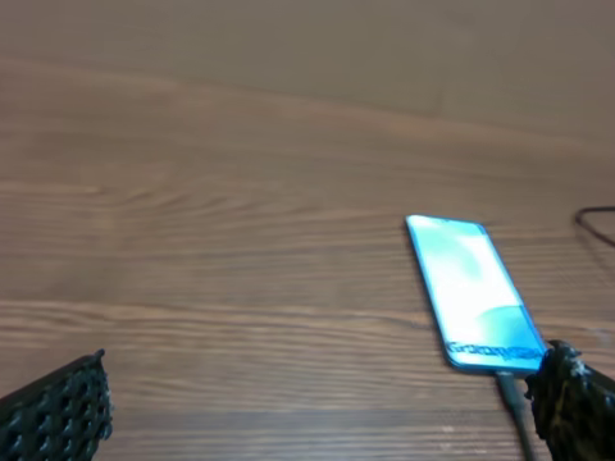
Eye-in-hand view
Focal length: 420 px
how far past the spot at pixel (x=595, y=240) is the spot at pixel (x=528, y=108), depth-wise
Answer in inches. Digits only.
7.6
Depth to the spot at pixel (x=470, y=182), please. Answer in inches. Digits only.
18.4
Let me know the depth of the spot at pixel (x=99, y=256). Answer in inches. Digits only.
11.3
What depth does the camera see the spot at pixel (x=17, y=266) at? Answer in inches. Digits only.
10.5
The spot at pixel (x=423, y=246) is less than 29 in from camera, true? Return a boolean.
true
Checking: how far is the spot at pixel (x=319, y=80) from my camera right now? Answer in inches. Digits only.
21.7
How far is the spot at pixel (x=319, y=80) away from the spot at pixel (x=595, y=240)? Answer in inches. Digits only.
14.7
